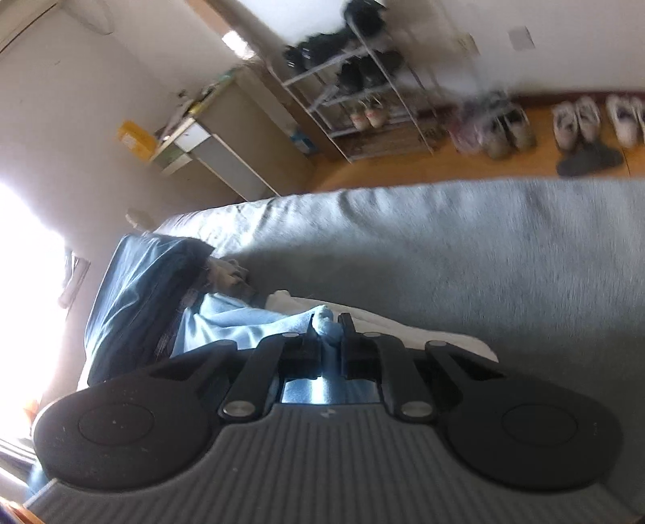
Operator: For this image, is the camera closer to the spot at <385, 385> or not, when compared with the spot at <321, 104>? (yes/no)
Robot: yes
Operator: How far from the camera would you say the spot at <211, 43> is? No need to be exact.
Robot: around 108 cm
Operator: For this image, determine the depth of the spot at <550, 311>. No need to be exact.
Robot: around 16 cm
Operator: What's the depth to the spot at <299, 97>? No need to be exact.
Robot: around 115 cm
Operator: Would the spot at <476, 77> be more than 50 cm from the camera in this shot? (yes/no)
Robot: yes
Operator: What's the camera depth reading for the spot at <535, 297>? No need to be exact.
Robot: around 18 cm
